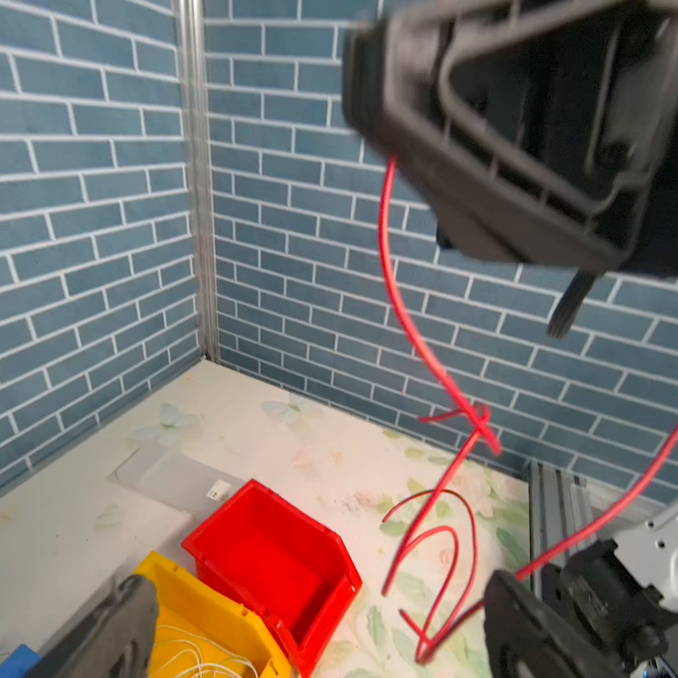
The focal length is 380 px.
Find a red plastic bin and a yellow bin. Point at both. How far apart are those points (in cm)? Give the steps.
Red plastic bin: pixel (271, 559), depth ≈ 49.4 cm
Yellow bin: pixel (196, 611), depth ≈ 39.9 cm
Gap across the image ≈ 6.7 cm
Depth gap = 49.4 - 39.9 = 9.5 cm
Distance = √(gap across the image² + depth gap²) = √(6.7² + 9.5²) = 11.6 cm
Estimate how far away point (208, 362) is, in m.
0.851
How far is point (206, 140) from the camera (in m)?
0.684
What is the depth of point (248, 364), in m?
0.888
